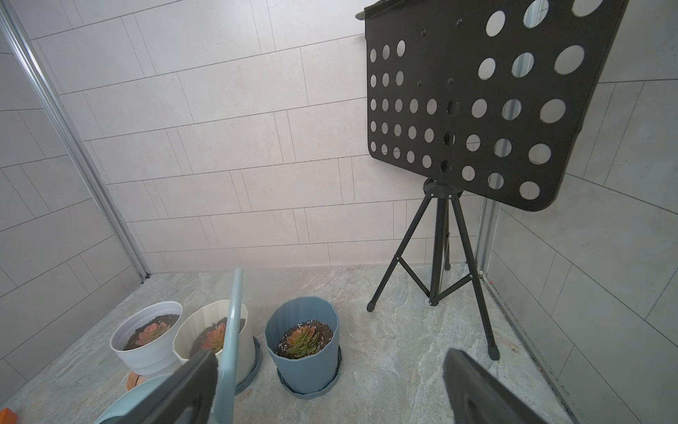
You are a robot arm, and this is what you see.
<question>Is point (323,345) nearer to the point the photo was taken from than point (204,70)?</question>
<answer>Yes</answer>
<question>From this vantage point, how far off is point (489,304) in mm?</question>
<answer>About 590mm</answer>
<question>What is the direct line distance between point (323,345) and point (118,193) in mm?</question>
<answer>About 809mm</answer>
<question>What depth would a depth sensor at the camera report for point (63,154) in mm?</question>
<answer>About 693mm</answer>
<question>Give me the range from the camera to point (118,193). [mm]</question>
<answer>About 748mm</answer>
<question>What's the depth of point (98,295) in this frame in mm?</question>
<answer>About 749mm</answer>
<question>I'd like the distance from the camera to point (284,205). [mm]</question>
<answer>About 734mm</answer>
